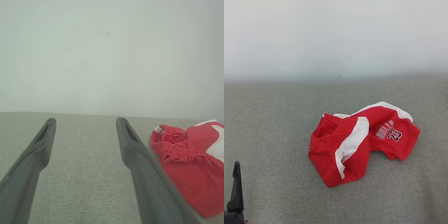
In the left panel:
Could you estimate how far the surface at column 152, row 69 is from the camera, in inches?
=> 24.2 inches
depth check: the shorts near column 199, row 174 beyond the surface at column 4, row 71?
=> no
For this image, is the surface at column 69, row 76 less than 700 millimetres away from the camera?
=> yes
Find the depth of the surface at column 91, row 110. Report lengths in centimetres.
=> 63.3 centimetres
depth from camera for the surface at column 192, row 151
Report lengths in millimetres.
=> 257 millimetres
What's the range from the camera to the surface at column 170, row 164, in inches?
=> 10.1 inches
